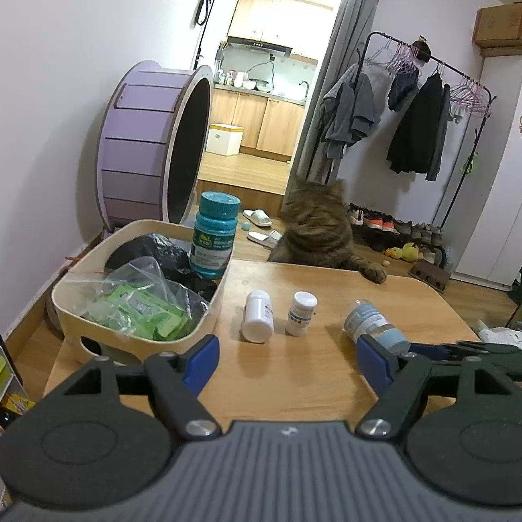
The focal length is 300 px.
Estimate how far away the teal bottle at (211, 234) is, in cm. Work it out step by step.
True size: about 4.4 cm
Opposite edges: (193, 232), (234, 238)
Size in pixels = sqrt((234 - 193)^2 + (238 - 232)^2) = 41 px
Distance from the camera = focal length * true size / size in pixels = 300 * 4.4 / 41 = 32.2 cm
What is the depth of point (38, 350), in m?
0.672
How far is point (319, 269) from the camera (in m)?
0.488
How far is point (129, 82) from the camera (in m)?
0.807
